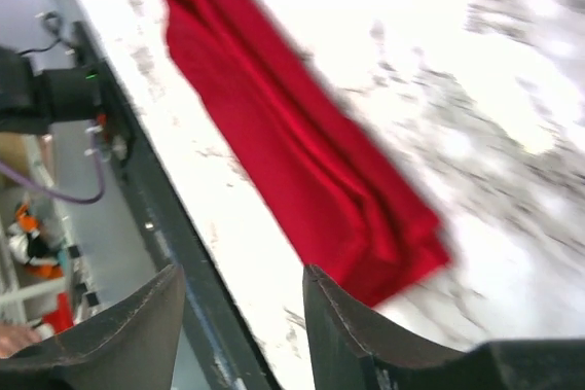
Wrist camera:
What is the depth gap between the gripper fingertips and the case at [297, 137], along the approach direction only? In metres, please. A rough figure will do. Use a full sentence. The case at [297, 137] lies ahead of the gripper tips, along the gripper axis, by 0.09 metres.
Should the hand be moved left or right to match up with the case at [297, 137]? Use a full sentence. In the photo, the case at [297, 137] is found to the right of the gripper.
